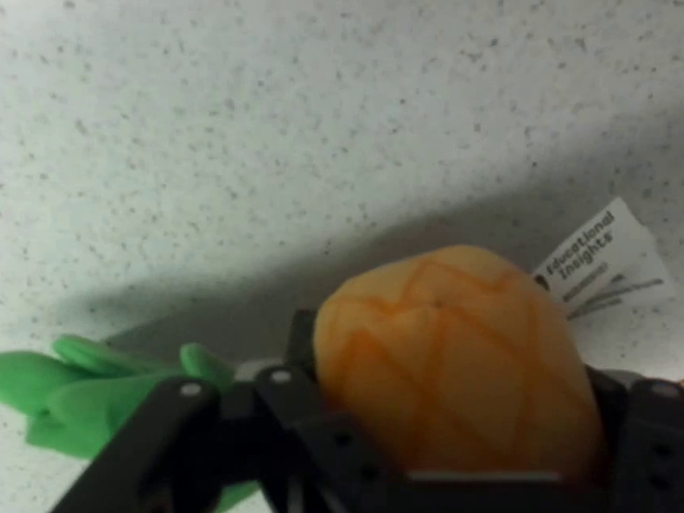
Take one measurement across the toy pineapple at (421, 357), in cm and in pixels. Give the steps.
Actual size ≈ 5.9 cm
Edge pixels: (313, 351), (583, 366)
Size in the image = √((583 - 313)² + (366 - 351)²) = 270 px
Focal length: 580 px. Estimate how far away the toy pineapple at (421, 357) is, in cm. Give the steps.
Distance = focal length · actual size / size in the image = 580 · 5.9 / 270 = 12.7 cm
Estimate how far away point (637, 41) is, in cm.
14.7
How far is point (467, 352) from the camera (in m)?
0.125
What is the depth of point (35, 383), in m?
0.163
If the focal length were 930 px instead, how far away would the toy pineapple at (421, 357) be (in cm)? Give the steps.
Distance = focal length · actual size / size in the image = 930 · 5.9 / 270 = 20.3 cm
